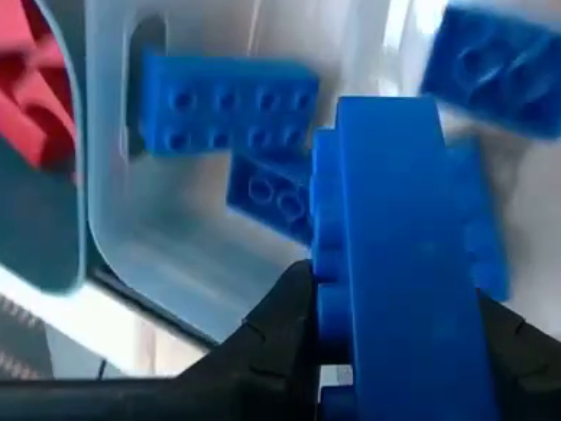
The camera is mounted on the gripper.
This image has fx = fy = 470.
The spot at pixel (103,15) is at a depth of 14.8 cm.
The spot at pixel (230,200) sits 22.1 cm from the camera.
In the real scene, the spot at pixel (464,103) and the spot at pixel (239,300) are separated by 12.1 cm, point to point.
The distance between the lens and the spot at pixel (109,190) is 19.1 cm.
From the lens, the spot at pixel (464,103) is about 15.9 cm away.
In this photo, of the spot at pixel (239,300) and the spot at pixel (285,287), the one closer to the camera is the spot at pixel (285,287).
